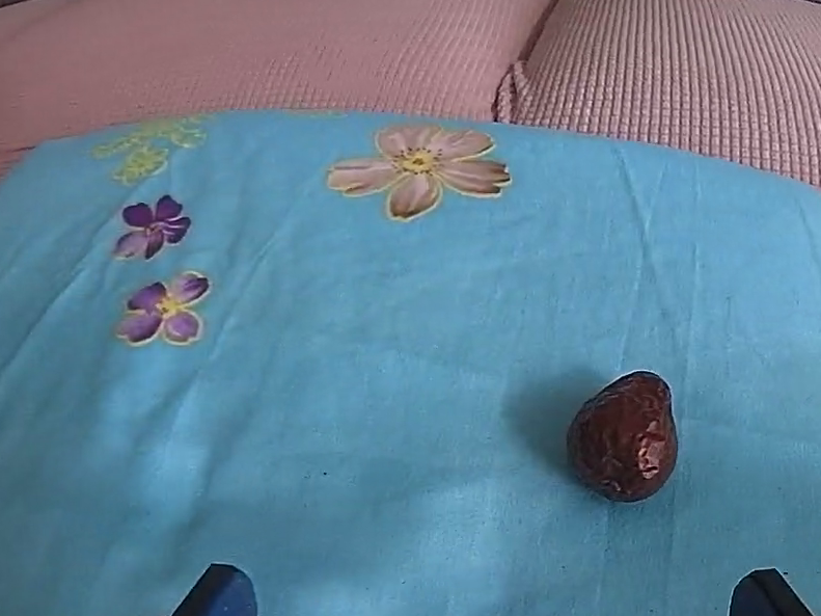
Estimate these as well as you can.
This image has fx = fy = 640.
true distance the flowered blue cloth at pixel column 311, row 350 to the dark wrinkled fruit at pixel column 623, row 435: 11.7 cm
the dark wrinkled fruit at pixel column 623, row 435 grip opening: 3.3 cm
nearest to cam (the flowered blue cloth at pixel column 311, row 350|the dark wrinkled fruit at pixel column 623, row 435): The dark wrinkled fruit
